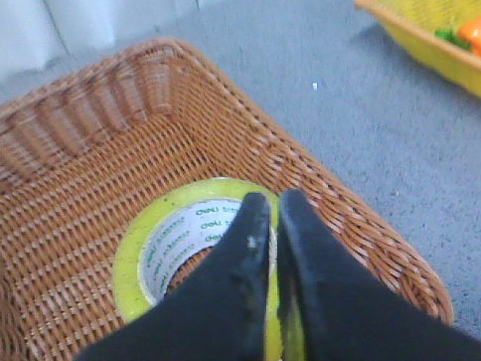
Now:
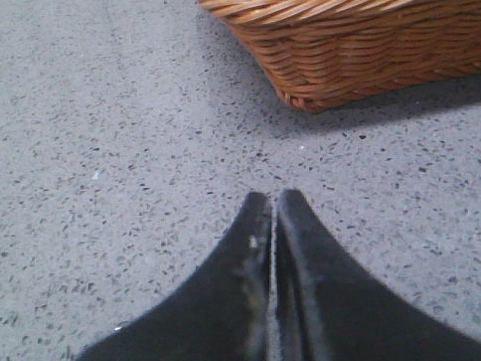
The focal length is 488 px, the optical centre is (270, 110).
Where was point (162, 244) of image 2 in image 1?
out of view
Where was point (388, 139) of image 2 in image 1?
out of view
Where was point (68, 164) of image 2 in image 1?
out of view
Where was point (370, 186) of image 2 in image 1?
out of view
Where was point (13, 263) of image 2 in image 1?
out of view
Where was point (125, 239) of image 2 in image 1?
out of view
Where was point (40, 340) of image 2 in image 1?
out of view
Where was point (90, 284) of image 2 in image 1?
out of view
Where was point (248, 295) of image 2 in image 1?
on the gripper
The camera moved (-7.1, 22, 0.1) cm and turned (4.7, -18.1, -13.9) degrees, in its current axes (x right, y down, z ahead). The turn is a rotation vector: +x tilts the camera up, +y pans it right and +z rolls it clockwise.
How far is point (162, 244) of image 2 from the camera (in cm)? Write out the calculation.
In image 1: out of view, so can't triangulate
Estimated depth ~ 17.3 cm
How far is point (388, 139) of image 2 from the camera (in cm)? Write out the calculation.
In image 1: out of view, so can't triangulate
Estimated depth ~ 20.7 cm
